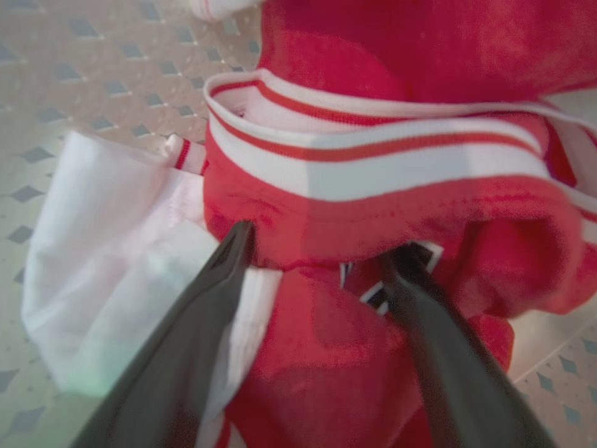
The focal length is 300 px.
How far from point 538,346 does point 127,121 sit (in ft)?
0.89

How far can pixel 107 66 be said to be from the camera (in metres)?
0.12

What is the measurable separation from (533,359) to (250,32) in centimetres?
26.9

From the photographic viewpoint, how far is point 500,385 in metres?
0.06

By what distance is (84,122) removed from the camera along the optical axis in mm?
119

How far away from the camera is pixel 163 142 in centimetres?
16.1

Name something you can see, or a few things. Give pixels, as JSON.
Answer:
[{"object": "white-striped collar", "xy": [380, 168]}]

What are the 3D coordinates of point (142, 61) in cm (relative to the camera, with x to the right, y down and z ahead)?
(-6.7, -7.0, 13.4)

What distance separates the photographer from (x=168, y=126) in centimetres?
16.2

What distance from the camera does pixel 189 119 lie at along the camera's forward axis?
170 millimetres

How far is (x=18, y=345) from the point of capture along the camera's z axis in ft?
0.34

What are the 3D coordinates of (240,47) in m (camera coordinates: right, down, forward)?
(-0.032, -0.100, 0.175)

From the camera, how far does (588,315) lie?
0.18 m
